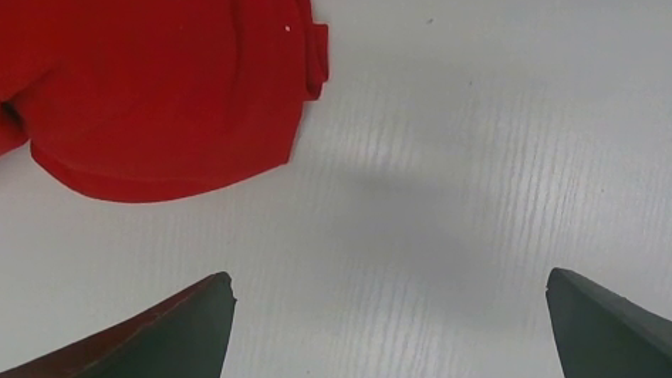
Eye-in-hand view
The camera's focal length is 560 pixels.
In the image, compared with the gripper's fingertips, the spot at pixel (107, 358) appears lower.
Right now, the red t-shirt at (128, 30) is 0.147 m from the gripper tips.
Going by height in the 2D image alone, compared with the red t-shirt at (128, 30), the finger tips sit lower.
